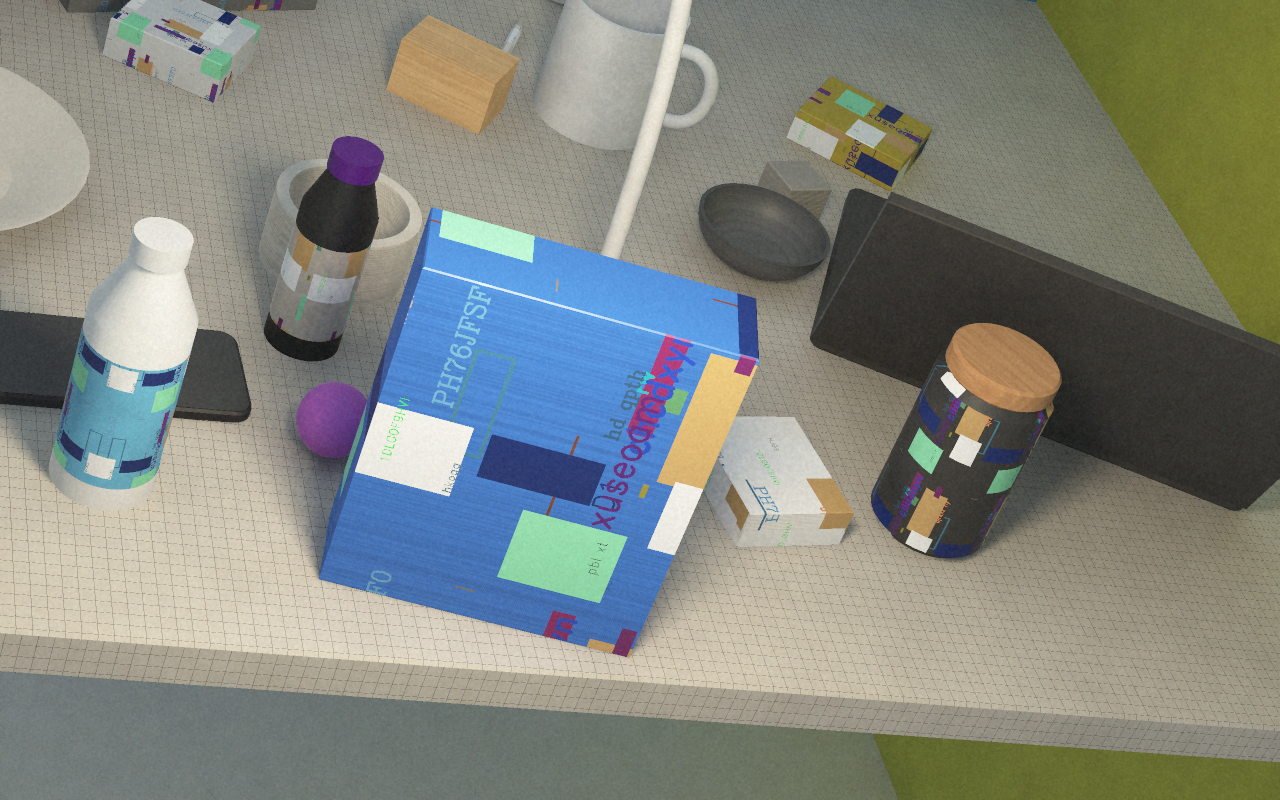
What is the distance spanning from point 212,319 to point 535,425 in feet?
0.972

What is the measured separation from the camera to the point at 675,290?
128.8 centimetres

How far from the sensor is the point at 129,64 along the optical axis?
5.523 ft

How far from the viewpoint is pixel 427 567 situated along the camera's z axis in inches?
52.87

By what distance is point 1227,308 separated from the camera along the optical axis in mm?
1913

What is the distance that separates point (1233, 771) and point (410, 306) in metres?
0.871

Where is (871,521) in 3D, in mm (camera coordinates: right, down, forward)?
(141, 74, 1552)

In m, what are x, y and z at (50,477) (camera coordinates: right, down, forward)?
(-0.312, 0.041, 1.344)

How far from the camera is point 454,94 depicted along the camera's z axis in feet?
5.747

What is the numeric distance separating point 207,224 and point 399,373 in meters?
0.351

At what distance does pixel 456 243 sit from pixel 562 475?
0.446 feet

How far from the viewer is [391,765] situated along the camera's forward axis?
2146 millimetres

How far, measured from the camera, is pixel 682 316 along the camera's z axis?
1.271 metres

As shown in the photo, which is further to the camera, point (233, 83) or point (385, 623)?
point (233, 83)

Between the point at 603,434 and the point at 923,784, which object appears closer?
the point at 603,434

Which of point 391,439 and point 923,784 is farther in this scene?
point 923,784

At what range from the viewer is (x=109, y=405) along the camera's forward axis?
4.254ft
